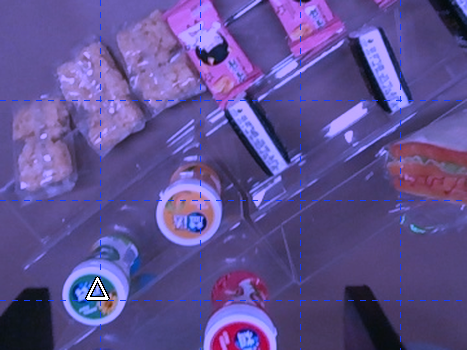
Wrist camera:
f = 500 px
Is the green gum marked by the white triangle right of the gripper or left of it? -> Left.
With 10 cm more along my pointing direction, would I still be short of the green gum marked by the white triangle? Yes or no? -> Yes.
